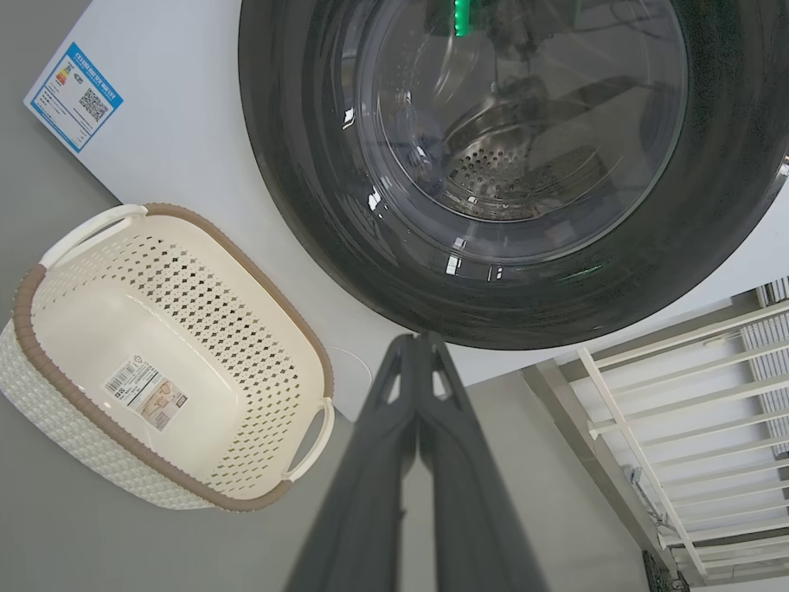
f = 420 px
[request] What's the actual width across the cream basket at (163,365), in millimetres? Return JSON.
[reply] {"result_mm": 279}
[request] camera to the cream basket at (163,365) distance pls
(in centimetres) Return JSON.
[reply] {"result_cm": 46.8}
